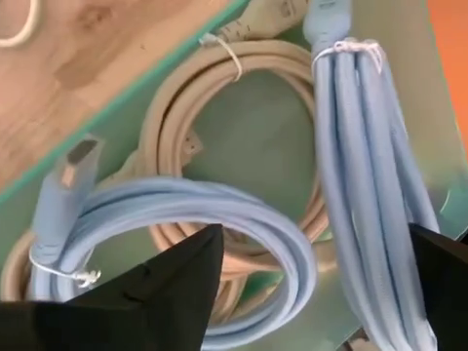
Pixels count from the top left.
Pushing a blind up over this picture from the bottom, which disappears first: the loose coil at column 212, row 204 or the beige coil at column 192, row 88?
the loose coil
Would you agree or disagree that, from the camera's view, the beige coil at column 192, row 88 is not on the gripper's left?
disagree
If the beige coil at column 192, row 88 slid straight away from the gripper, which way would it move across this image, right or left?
left
